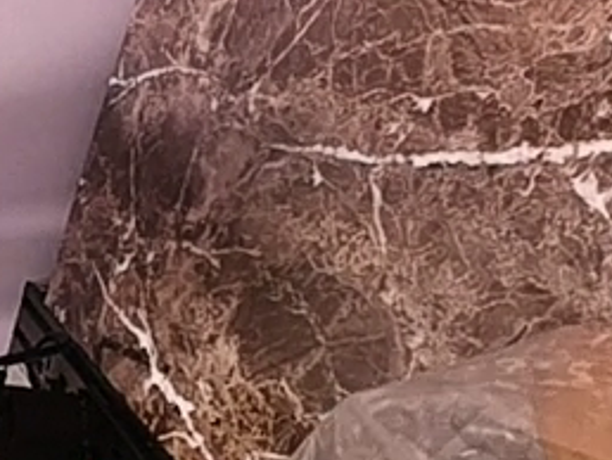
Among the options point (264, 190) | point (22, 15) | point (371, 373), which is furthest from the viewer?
point (22, 15)

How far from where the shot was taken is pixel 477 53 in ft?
1.050

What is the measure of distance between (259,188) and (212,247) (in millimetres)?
48

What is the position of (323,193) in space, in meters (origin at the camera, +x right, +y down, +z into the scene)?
(0.008, -0.017, 0.380)

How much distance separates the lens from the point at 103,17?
2.158ft

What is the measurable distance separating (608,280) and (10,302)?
563mm

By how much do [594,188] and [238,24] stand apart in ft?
0.920

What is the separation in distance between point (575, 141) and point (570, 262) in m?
0.043

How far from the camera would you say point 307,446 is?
338mm

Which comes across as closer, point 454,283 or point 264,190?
point 454,283

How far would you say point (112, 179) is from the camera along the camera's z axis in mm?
583

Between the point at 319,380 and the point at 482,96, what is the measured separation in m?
0.141

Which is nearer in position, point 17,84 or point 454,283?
point 454,283

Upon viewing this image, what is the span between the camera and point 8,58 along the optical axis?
0.627 meters

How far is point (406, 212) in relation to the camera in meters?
0.333

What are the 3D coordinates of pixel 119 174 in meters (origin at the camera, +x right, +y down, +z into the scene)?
(-0.133, -0.041, 0.574)

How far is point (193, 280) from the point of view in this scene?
45.9cm

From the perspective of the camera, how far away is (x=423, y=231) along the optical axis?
32.3cm

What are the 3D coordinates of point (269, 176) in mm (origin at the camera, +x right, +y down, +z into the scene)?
(-19, -28, 420)

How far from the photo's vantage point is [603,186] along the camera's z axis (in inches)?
10.26

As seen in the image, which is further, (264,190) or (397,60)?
(264,190)

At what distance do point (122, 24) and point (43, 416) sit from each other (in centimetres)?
34.6

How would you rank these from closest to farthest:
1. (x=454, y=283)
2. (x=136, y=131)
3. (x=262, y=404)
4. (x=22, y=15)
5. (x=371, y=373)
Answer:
(x=454, y=283)
(x=371, y=373)
(x=262, y=404)
(x=136, y=131)
(x=22, y=15)
